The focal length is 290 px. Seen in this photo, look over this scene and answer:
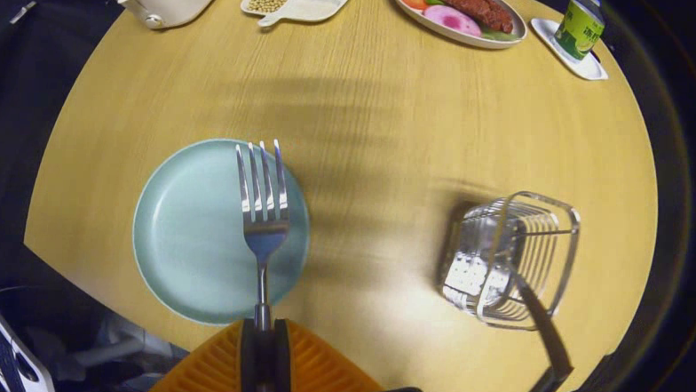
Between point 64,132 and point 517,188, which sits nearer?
point 517,188

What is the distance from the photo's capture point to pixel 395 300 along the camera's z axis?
26.0 centimetres

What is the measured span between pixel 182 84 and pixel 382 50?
273mm

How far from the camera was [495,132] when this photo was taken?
291 mm

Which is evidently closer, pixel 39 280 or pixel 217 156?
pixel 217 156

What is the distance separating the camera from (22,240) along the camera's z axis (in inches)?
17.27

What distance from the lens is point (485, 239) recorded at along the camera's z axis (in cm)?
20.0

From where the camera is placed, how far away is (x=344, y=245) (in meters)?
0.27

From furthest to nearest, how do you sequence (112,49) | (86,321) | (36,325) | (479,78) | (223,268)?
(86,321)
(36,325)
(112,49)
(479,78)
(223,268)

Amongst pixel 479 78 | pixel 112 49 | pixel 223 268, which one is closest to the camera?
pixel 223 268

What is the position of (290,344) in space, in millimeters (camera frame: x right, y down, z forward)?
(-20, 70, 104)

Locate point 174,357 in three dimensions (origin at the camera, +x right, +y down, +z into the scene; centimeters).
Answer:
(-78.2, 91.4, 101.5)

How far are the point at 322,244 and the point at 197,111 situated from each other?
0.796ft

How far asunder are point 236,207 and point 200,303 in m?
0.13

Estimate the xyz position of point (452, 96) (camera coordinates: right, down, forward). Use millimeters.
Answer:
(126, -128, 302)

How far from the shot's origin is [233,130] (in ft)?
1.01

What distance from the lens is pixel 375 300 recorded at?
26.1cm

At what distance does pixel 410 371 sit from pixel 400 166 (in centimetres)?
23.6

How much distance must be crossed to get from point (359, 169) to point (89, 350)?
1385 mm

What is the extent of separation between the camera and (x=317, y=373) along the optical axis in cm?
8.4

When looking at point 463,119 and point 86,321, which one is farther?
point 86,321

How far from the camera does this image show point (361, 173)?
287 mm

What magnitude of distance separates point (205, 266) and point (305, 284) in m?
0.11
